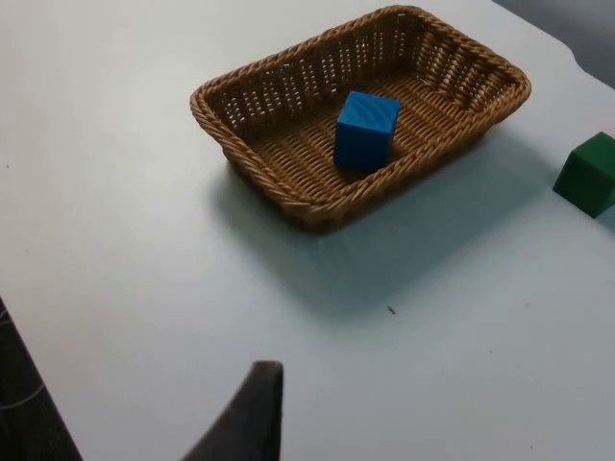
> Pixel (92, 418) or the basket at (280, 187): which one is nearer the camera?
pixel (92, 418)
> Say which is more distant from the camera: pixel (56, 281) or pixel (137, 179).
pixel (137, 179)
> What distance separates the green cube at (588, 173) from pixel (133, 371)? (Unit: centimetres)
approximately 42.8 centimetres
> For this image, determine the depth of the green cube at (588, 173). (Unit: centimetres)
approximately 53.8 centimetres
> I want to know how far pixel (463, 380) is from the camera. (Unit: centimetres)
approximately 44.0 centimetres
> How far from the camera would you say pixel (133, 371) is? (Unit: centimetres)
approximately 43.0 centimetres
> depth of pixel (170, 223)
(Unit: centimetres)
approximately 52.4 centimetres
